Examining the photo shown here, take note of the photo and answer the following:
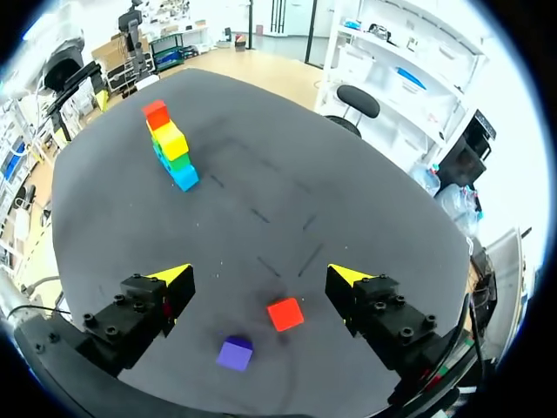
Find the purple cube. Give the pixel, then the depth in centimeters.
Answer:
(235, 353), 13.7 centimeters

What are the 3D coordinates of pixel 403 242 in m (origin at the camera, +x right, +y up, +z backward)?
(0.224, -0.064, -0.238)

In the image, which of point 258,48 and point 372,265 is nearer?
point 372,265

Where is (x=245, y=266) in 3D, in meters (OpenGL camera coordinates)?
(-0.026, -0.077, -0.217)

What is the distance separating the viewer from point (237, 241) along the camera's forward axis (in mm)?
232

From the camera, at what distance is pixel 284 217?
253mm

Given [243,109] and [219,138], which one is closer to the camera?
[219,138]

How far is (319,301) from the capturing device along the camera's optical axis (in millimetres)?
196

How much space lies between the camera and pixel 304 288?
0.671 ft

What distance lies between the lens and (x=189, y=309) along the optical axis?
0.598 ft

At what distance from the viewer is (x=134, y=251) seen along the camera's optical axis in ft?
0.693

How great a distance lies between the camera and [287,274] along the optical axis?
0.700 ft

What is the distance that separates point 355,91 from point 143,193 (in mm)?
1194

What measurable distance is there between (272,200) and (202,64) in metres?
3.802

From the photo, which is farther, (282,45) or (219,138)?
(282,45)

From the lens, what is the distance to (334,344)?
0.166m

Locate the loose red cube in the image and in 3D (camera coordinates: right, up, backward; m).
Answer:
(285, 313), at (0.019, -0.113, -0.163)

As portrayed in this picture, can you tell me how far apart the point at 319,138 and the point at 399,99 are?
114.3 centimetres

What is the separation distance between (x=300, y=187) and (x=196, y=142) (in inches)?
8.46
